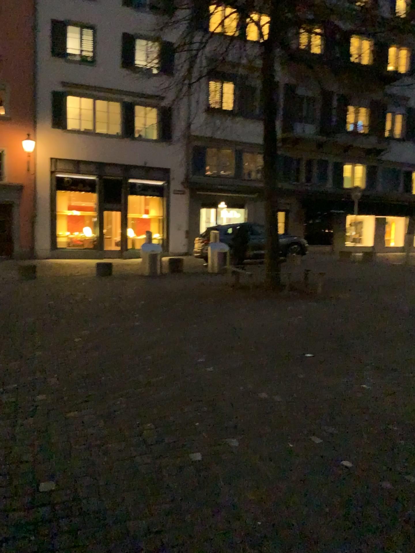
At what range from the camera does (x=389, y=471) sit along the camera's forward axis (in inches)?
97.1

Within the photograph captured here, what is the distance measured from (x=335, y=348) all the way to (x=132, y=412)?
261cm

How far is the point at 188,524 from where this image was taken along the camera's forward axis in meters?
2.01

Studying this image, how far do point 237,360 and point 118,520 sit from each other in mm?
2509

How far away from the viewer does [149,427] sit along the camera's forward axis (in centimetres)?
290

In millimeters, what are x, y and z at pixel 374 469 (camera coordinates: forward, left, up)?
(2488, -909, -1079)

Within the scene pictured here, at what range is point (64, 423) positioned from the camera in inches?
116

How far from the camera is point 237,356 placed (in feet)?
15.0

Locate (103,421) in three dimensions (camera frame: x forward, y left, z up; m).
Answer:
(2.99, 0.67, -0.99)

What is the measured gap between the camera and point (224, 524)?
201 cm

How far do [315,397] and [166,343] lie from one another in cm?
193

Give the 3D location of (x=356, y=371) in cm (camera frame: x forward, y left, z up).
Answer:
(416, -136, -92)

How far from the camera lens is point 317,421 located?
10.1 feet

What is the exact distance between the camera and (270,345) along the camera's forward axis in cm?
498

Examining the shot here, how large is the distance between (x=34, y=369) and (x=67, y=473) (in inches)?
71.1

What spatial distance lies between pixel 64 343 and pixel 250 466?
9.41 feet

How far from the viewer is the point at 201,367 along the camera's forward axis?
4.21m
